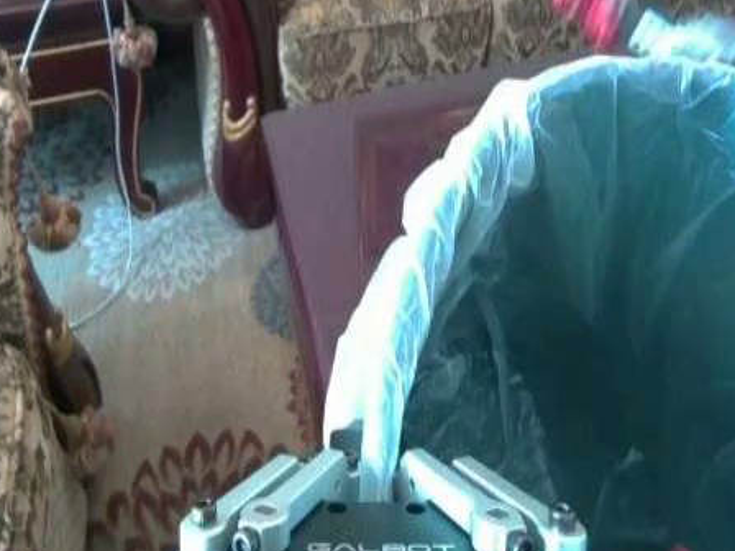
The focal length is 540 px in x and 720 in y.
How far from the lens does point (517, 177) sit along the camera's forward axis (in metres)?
0.256

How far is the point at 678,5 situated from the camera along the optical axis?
4.706ft

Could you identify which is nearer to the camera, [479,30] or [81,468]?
[81,468]

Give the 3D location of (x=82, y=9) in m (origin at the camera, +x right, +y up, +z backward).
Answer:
(-0.652, 0.458, -1.174)

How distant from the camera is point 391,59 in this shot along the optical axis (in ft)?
4.229

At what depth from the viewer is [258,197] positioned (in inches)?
55.31

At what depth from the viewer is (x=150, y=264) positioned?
55.70 inches

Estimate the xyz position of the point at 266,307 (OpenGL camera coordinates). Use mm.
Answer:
(-255, -59, -1338)

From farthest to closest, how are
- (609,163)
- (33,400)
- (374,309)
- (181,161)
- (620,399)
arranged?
(181,161) > (33,400) > (620,399) > (609,163) > (374,309)

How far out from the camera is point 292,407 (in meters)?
1.180

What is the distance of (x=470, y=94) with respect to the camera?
923 millimetres

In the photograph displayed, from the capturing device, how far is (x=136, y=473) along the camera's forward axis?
43.04 inches

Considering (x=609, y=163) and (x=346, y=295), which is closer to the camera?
(x=609, y=163)

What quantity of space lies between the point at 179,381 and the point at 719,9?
5.168ft

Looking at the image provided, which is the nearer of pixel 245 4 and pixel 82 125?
pixel 245 4

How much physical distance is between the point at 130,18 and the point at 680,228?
1.190 meters

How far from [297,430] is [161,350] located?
15.24 inches

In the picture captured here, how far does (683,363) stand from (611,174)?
9.7 centimetres

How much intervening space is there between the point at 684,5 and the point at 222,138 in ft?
4.070

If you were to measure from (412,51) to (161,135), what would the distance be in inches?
34.89

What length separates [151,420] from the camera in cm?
116.1

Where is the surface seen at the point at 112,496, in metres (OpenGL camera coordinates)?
(-0.522, -0.338, -1.066)

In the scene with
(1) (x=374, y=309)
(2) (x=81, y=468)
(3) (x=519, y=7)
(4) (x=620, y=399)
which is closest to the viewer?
(1) (x=374, y=309)
